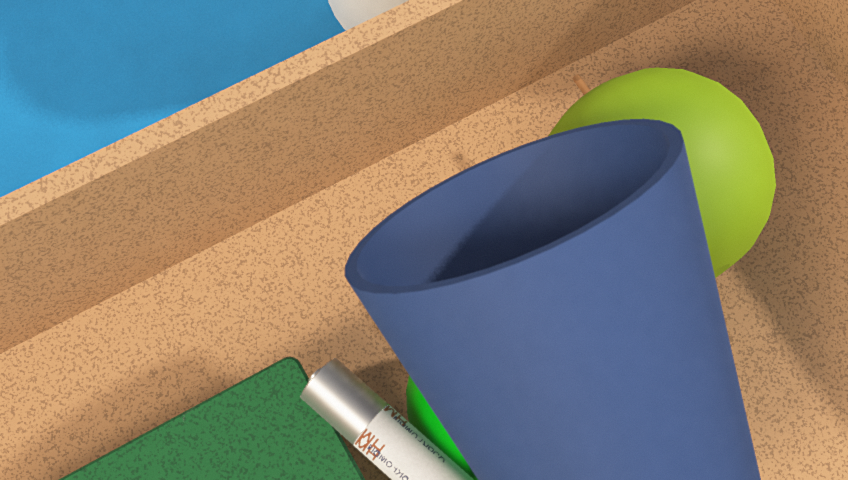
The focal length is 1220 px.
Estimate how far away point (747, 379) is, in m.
0.373
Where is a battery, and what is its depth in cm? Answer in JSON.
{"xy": [376, 427], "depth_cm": 31.7}
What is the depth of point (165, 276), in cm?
38.7
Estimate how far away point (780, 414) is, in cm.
36.9
